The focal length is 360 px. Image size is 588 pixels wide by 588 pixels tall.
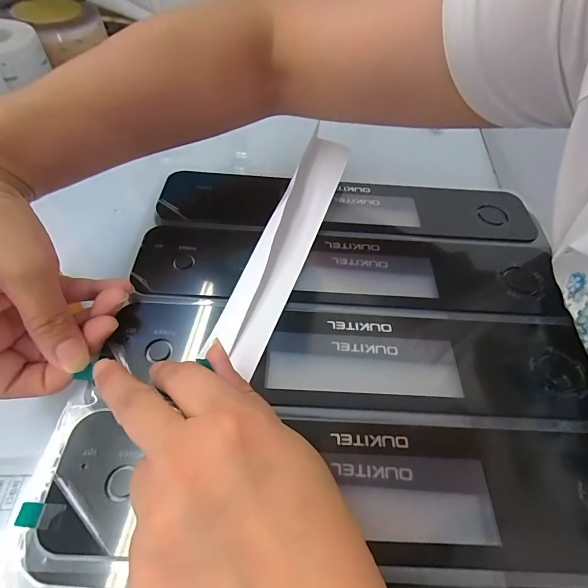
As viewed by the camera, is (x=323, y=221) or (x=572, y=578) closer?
(x=572, y=578)

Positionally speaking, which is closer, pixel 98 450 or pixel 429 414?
pixel 98 450

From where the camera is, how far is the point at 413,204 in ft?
1.028

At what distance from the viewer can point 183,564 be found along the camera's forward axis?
0.119 meters

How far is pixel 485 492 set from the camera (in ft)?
0.605

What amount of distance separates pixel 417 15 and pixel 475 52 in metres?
0.040

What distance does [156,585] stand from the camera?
0.118 metres

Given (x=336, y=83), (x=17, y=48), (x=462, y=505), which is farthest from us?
(x=17, y=48)

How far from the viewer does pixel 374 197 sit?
315 mm

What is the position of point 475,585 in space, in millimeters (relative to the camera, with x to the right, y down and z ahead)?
(82, 132, 162)

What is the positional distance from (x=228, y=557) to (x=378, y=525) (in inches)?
3.33

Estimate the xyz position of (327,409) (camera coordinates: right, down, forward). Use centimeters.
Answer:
(1.9, 6.6, 20.5)

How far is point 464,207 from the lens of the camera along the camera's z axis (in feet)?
1.038

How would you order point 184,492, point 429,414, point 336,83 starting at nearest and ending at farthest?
point 184,492, point 429,414, point 336,83

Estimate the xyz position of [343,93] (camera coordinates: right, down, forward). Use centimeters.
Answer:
(3.4, -14.0, 24.9)

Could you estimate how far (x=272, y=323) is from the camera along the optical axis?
9.16 inches

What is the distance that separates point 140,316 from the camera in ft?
0.801

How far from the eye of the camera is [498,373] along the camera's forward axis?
0.949 ft

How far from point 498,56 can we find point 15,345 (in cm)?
30.6

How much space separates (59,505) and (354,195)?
288 millimetres

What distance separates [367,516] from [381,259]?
17.0cm

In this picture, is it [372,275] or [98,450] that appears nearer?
[98,450]
